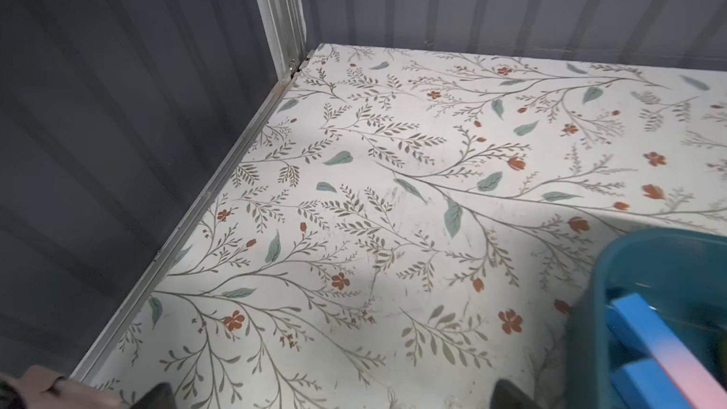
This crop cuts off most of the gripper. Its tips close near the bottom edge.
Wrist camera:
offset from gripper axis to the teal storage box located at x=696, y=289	233 mm right / 41 mm down
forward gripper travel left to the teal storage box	98 mm
